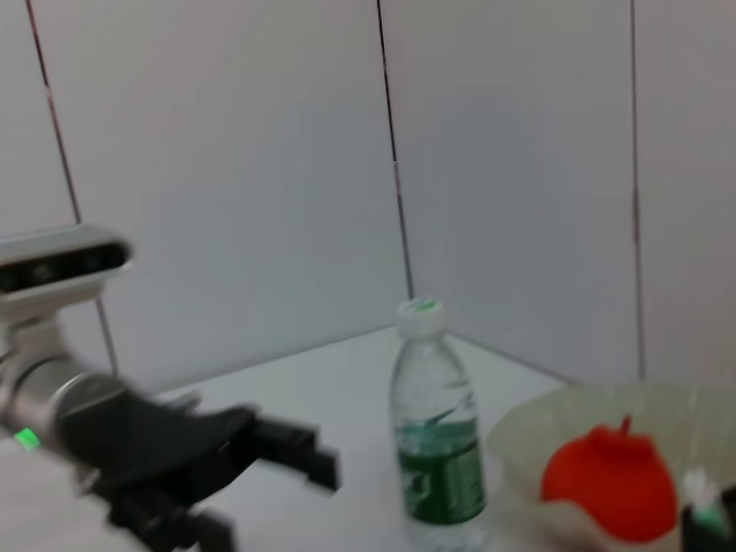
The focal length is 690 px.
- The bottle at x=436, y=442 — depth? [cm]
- about 45.5 centimeters
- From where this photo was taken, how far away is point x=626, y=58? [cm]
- about 57.5 centimeters
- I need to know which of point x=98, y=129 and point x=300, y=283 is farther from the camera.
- point x=300, y=283
